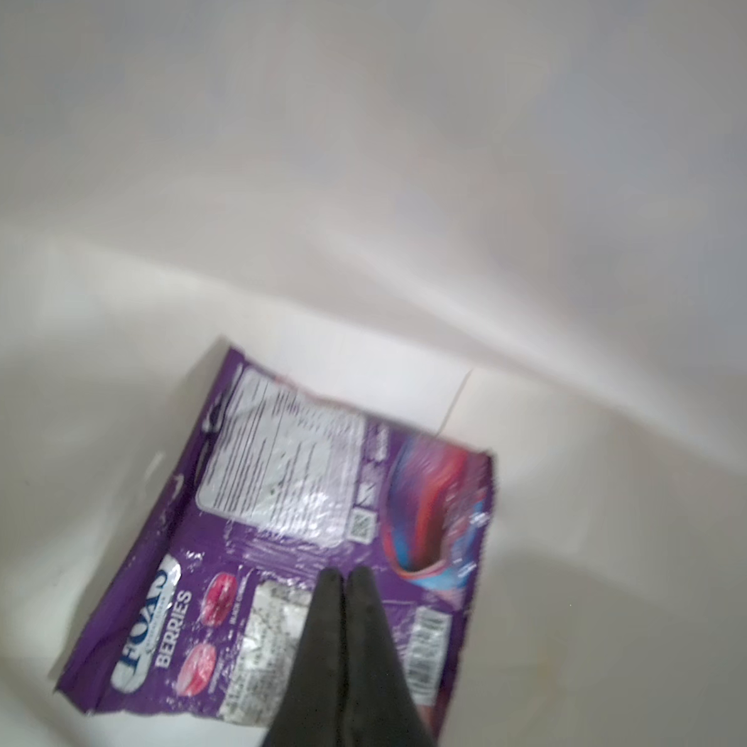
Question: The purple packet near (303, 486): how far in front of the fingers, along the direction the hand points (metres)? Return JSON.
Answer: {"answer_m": 0.100}

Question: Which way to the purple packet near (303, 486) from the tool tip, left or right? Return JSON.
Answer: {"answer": "left"}

